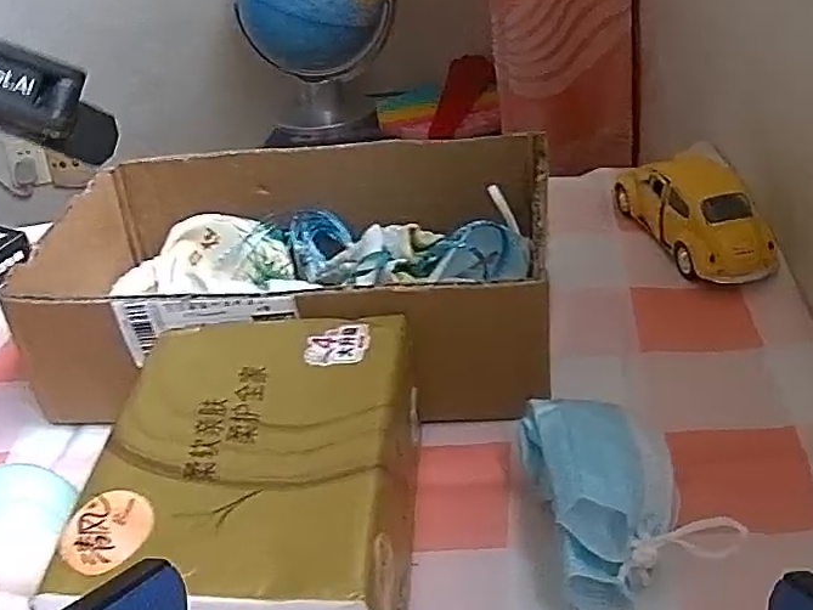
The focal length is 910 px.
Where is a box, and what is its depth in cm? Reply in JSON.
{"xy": [294, 359], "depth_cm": 29.8}
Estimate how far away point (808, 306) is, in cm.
40.9
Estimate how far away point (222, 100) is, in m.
1.33
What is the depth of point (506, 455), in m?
0.34
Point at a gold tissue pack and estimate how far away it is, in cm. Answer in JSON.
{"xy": [267, 480], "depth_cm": 24.8}
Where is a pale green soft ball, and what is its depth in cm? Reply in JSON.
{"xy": [21, 517], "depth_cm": 27.5}
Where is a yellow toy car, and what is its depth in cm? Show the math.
Pixel: (699, 216)
Endpoints: (666, 254), (740, 180)
Apparent size = √((740 − 666)² + (254 − 180)²) = 105 px
Real size ≈ 5.3 cm
Distance from the camera = focal length × real size ÷ apparent size = 910 × 5.3 ÷ 105 = 45.9 cm
